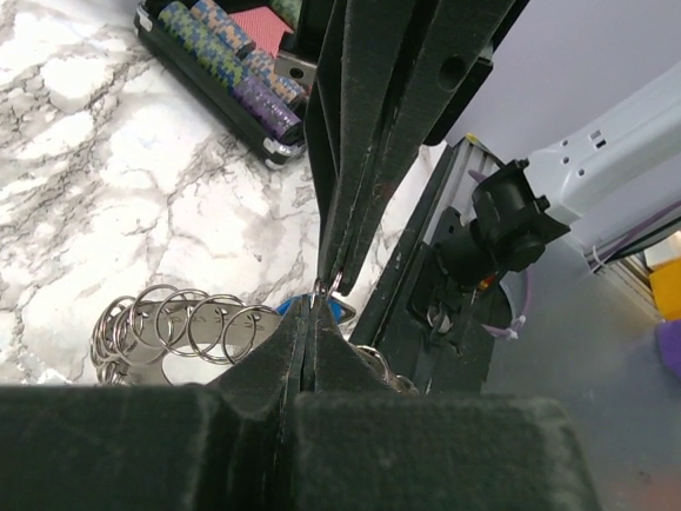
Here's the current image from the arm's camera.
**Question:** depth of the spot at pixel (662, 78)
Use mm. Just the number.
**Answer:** 368

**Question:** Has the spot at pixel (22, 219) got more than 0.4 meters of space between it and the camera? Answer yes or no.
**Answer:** no

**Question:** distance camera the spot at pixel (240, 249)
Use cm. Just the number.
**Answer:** 39.8

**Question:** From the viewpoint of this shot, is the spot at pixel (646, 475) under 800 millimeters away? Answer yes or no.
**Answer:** yes

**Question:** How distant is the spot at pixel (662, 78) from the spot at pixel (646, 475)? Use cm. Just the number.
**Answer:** 45.7

